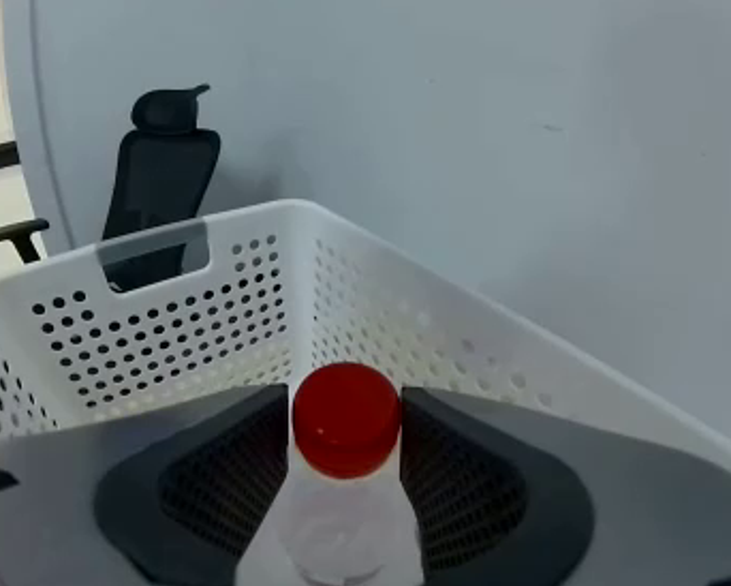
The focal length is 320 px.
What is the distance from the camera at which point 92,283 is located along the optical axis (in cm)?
18.2

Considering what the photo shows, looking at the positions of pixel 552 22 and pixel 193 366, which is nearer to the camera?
pixel 193 366

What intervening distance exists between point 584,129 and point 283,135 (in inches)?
41.79

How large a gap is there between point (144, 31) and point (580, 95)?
145.2 centimetres

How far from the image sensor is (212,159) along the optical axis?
79.2cm

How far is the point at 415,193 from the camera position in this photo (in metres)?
0.778

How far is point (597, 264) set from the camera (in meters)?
0.520

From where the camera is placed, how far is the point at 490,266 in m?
0.695

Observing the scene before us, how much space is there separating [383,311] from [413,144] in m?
0.618

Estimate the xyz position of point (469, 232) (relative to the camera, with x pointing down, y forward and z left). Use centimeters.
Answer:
(-13.1, 70.3, -23.4)

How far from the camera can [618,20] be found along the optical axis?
315mm

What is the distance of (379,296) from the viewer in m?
0.233

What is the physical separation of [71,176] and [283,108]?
930 millimetres

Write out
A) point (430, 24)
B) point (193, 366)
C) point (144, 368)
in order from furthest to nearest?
point (430, 24)
point (193, 366)
point (144, 368)

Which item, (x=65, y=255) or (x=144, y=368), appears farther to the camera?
(x=144, y=368)

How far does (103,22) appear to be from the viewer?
71.3 cm

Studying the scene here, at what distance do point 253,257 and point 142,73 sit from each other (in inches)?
51.57

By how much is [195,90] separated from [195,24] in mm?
516

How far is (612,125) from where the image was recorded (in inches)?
15.97

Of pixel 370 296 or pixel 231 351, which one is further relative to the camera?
pixel 231 351

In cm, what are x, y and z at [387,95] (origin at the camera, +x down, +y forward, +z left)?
(-49.0, 71.1, -6.2)

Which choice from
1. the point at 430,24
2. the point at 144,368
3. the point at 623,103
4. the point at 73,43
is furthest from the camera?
the point at 73,43

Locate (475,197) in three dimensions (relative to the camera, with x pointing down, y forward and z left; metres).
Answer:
(-0.197, 0.657, -0.239)
